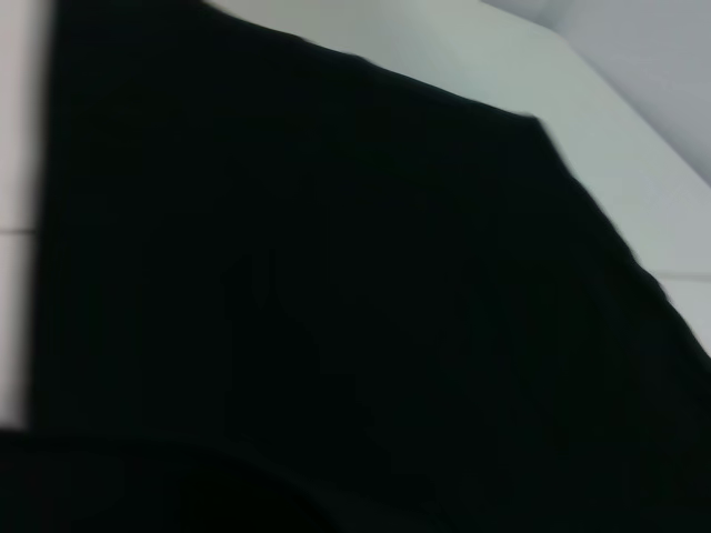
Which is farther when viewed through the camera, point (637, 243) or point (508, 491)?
point (637, 243)

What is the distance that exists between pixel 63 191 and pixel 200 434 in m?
0.150

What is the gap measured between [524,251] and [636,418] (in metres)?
0.148

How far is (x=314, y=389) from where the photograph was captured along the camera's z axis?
1.074 ft

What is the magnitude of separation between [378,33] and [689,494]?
20.47 inches

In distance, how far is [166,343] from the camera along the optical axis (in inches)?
12.02

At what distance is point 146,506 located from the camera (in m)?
0.250

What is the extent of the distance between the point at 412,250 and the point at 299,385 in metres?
0.160

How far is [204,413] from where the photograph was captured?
0.289 m

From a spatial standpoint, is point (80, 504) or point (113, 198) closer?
point (80, 504)

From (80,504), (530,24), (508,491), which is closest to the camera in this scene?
(80,504)

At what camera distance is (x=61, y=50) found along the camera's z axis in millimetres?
431

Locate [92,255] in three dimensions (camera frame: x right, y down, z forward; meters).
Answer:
(-0.121, -0.007, 0.323)

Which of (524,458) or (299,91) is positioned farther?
(299,91)

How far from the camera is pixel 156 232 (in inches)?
13.85

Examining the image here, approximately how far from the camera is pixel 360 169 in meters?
0.495

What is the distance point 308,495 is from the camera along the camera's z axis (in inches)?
11.23

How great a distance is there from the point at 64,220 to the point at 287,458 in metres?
0.158

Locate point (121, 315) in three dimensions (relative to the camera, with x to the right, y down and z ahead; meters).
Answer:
(-0.102, 0.021, 0.306)

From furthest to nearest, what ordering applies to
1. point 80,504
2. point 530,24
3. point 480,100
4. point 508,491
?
1. point 530,24
2. point 480,100
3. point 508,491
4. point 80,504

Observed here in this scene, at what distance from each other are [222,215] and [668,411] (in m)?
0.323

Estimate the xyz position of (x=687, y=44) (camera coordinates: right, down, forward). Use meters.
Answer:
(0.468, -0.312, 0.942)

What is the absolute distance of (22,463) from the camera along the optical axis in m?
0.242
